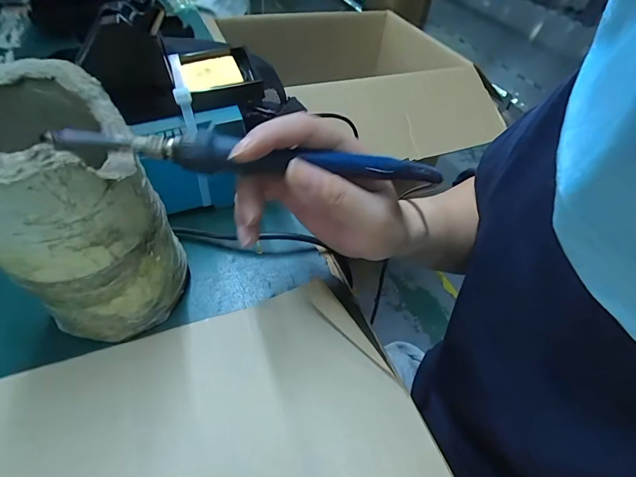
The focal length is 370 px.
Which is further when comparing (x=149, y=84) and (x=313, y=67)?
(x=313, y=67)

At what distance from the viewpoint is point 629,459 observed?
0.641 ft

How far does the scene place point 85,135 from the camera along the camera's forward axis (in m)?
0.188

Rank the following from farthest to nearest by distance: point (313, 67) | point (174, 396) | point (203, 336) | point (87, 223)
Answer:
point (313, 67) > point (203, 336) > point (174, 396) > point (87, 223)

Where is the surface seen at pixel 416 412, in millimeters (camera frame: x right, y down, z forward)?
(64, 113, 240)

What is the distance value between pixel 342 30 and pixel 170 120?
3.311ft

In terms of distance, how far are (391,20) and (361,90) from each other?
0.571m

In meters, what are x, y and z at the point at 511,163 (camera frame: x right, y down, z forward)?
(0.145, -0.056, 0.278)

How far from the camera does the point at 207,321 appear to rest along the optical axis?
0.911ft

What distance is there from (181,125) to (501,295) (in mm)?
274

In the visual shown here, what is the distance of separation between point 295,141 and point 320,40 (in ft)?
3.611

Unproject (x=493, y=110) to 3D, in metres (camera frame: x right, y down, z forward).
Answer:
(0.380, -0.278, 0.801)

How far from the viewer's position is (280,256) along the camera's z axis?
1.073 feet

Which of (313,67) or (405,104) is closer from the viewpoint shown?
(405,104)

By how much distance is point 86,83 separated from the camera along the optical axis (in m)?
0.203

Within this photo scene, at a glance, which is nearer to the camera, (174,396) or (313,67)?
(174,396)

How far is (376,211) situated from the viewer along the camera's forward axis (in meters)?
0.211

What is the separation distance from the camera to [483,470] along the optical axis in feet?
0.831

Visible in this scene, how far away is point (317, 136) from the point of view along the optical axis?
19.8 centimetres

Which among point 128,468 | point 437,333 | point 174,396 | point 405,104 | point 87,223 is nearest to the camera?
point 87,223

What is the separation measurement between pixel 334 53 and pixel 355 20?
0.434 ft

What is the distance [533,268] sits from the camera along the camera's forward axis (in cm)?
24.6

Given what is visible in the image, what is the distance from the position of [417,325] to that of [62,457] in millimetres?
1020
